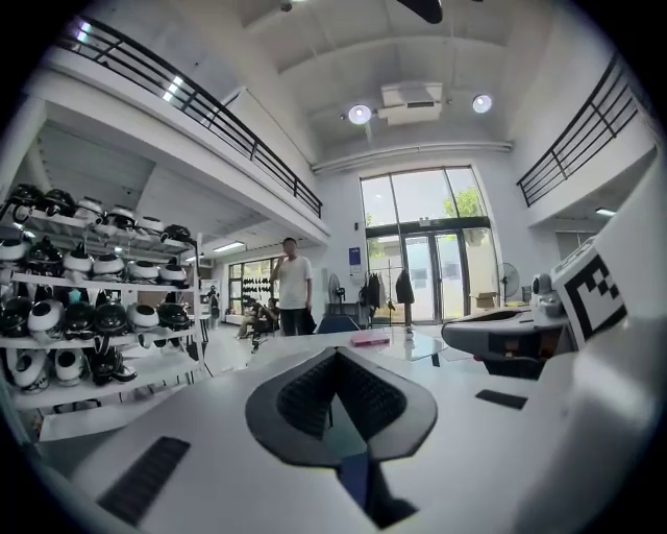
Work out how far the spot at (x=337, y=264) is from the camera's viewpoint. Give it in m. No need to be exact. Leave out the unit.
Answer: 4.48
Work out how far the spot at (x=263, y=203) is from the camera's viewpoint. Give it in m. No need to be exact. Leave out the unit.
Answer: 2.21
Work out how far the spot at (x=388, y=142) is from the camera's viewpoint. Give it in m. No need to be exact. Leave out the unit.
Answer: 3.86
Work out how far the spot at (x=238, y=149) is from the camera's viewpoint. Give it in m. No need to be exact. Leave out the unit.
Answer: 1.94
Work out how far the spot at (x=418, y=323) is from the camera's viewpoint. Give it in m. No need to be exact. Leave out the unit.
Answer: 3.74
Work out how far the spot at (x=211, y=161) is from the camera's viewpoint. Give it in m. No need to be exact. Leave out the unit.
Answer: 1.34
